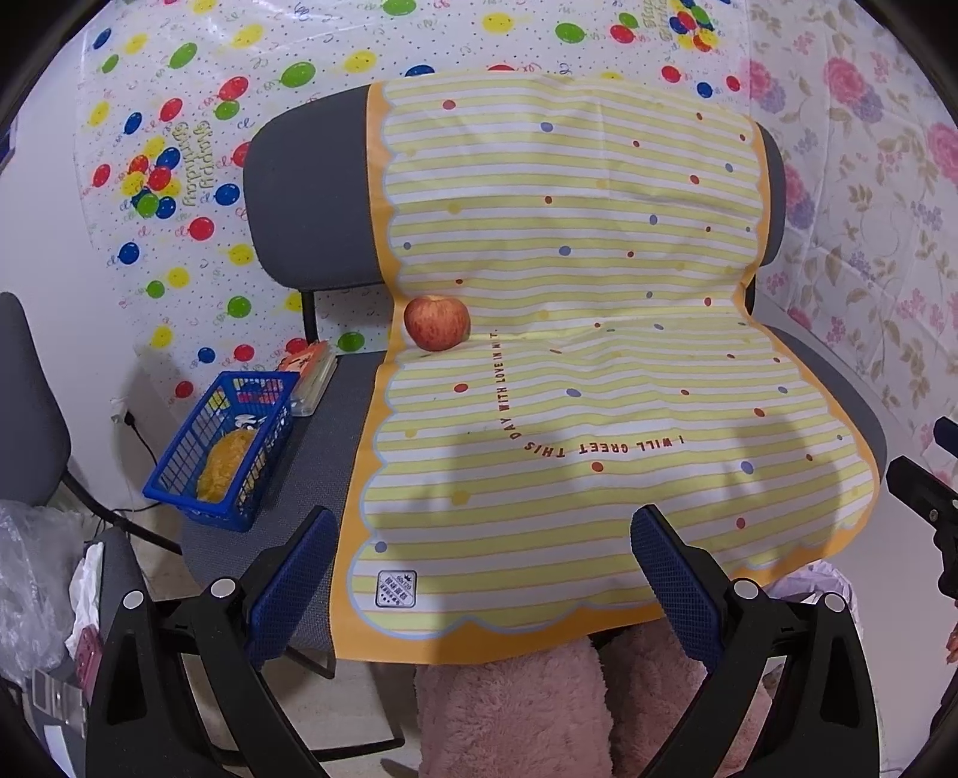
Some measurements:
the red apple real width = 80 millimeters
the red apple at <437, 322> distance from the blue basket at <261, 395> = 219 millimeters
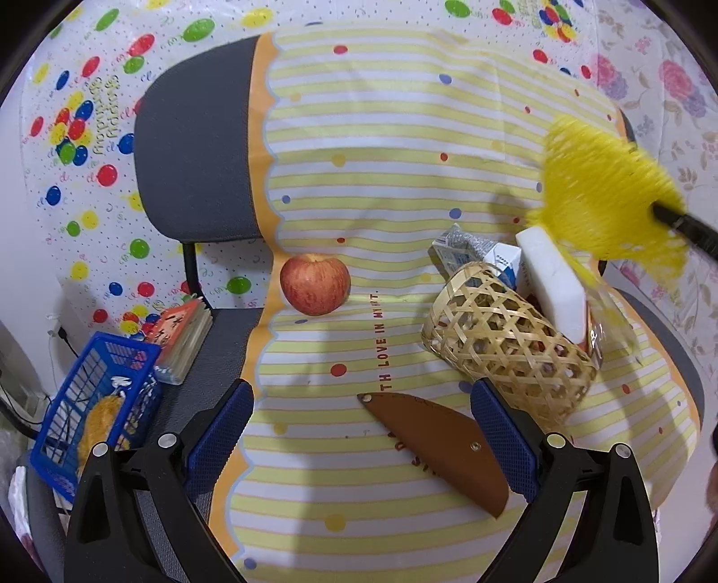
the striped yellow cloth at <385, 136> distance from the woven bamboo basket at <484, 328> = 206 millimeters
